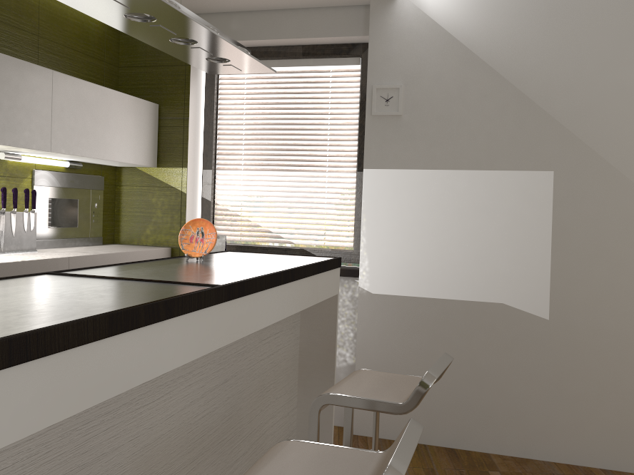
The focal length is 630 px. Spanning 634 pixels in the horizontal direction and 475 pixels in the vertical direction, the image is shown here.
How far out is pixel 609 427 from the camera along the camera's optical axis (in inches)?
138

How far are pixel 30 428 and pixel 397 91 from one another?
3027 millimetres

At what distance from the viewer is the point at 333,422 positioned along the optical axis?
3.40 metres

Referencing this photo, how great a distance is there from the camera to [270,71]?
2802mm

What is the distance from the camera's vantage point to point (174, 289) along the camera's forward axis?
1.88 m

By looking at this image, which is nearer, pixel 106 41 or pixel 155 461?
pixel 155 461

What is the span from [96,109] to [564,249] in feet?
9.19

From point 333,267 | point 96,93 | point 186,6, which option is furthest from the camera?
point 186,6

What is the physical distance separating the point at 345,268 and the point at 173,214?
1.27 m

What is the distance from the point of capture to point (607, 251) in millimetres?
3476

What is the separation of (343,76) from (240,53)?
1780mm

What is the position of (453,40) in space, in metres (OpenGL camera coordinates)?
(0.80, 1.15, -3.68)

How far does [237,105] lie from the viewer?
44.5ft

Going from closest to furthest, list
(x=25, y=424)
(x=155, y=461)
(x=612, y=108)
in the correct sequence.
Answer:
(x=25, y=424), (x=155, y=461), (x=612, y=108)

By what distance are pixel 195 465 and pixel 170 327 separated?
0.87 metres

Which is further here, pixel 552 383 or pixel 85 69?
pixel 85 69

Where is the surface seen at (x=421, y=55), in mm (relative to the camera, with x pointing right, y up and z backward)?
(620, 1081, -3734)

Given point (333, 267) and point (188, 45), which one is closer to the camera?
point (188, 45)

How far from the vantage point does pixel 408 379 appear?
2448 millimetres

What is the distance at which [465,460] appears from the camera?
358 cm

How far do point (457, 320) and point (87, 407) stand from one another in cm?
271

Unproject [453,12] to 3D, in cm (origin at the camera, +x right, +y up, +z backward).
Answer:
(80, 131, -367)

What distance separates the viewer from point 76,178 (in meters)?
4.04
